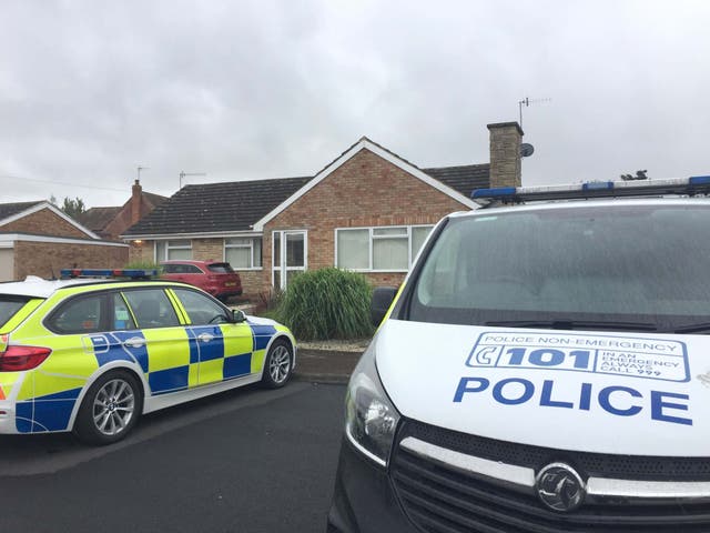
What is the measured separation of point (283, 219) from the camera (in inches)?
642

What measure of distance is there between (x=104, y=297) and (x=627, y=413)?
14.8 feet

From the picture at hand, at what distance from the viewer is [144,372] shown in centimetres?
486

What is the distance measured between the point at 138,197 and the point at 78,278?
3873 cm

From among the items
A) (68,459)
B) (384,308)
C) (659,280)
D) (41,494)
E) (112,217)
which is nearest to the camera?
(659,280)

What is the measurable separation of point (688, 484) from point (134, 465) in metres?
3.76

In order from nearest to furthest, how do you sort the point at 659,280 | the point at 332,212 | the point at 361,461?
the point at 361,461, the point at 659,280, the point at 332,212

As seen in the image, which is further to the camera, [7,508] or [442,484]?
[7,508]

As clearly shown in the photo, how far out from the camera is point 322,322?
10.2m

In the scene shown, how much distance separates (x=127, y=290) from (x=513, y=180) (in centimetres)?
1178

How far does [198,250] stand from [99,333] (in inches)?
632

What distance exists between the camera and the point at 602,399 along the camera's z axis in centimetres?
167

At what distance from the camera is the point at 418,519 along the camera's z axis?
1737mm

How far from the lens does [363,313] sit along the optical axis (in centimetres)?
1043

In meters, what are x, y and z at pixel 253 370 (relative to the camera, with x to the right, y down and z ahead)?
(-1.16, 1.18, 6.20)

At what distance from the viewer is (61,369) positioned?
4219 millimetres

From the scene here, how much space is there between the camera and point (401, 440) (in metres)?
1.83

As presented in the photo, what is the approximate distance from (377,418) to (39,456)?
3622 mm

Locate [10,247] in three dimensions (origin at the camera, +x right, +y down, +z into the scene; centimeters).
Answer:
(-1451, -82, 2294)

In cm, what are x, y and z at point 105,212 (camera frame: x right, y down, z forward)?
(-2461, -532, 5381)

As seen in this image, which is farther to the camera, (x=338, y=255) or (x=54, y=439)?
(x=338, y=255)

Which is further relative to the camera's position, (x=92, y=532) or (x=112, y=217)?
(x=112, y=217)

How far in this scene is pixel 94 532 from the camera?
3.08m
